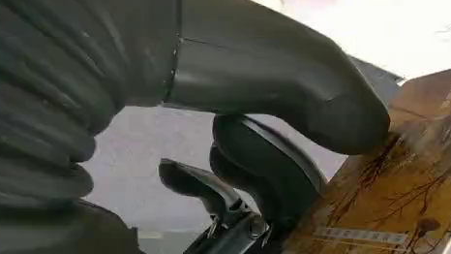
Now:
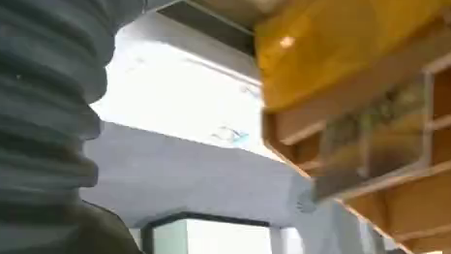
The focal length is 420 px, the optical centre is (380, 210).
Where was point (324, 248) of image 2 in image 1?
out of view
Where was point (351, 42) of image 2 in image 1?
out of view
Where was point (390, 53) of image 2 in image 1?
out of view
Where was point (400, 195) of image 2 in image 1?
out of view
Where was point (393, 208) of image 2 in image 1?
out of view
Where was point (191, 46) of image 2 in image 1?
out of view
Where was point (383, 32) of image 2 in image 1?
out of view
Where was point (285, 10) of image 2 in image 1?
out of view
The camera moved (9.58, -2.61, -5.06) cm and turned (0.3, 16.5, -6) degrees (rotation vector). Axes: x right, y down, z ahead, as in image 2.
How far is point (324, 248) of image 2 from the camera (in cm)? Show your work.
In image 1: out of view, so can't triangulate
Estimated depth ≈ 151.2 cm
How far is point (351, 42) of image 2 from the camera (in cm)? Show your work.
In image 1: out of view, so can't triangulate
Estimated depth ≈ 17.5 cm
